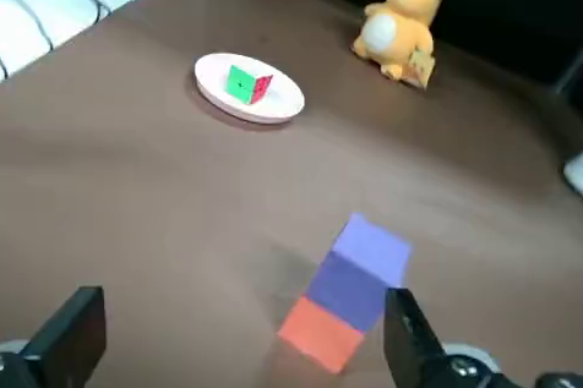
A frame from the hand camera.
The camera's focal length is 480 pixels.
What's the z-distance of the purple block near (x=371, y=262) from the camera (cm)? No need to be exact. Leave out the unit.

37

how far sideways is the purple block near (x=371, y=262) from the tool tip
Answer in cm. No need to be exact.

right: 8

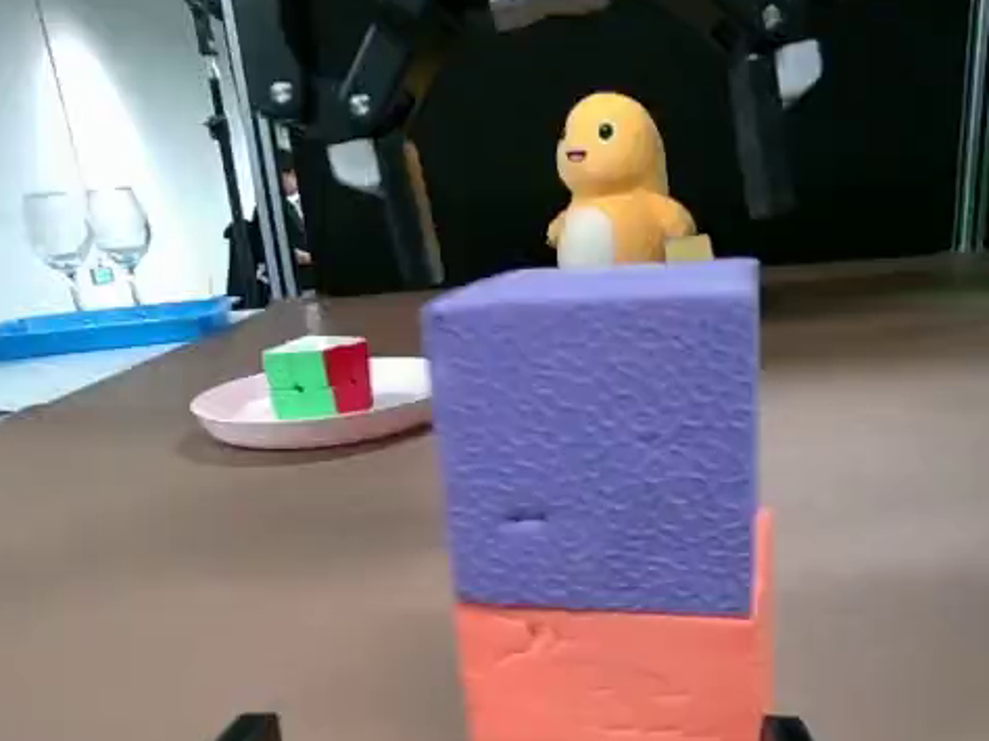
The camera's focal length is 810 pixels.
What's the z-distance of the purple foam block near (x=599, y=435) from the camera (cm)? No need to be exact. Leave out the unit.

15

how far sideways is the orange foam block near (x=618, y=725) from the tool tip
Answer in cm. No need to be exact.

right: 2

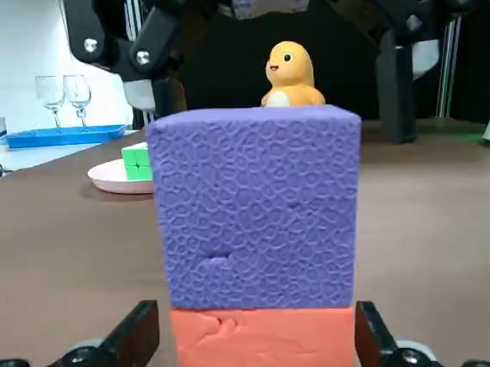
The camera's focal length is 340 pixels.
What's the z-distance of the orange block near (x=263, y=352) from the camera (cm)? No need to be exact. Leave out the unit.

11

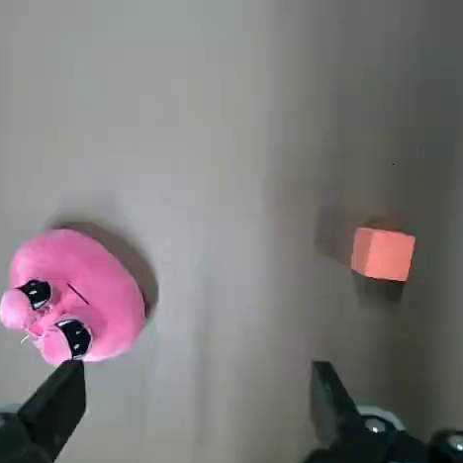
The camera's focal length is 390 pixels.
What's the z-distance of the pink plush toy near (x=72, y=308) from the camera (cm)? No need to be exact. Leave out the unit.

45

